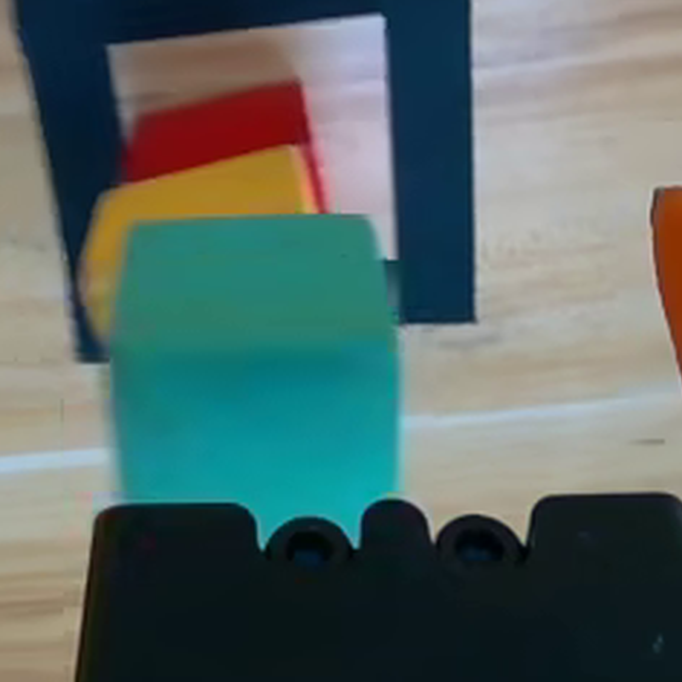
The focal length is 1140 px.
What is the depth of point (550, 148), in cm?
27.0
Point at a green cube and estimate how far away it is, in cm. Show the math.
Location: (301, 382)
Edges: (111, 377), (397, 377)
Span in the image = 397 − 111 = 286 px
Physical span ≈ 3.8 cm
Depth = focal length × physical span ÷ span in the image = 1140 × 3.8 ÷ 286 = 15.1 cm
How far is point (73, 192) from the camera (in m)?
0.273
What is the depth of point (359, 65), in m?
0.261
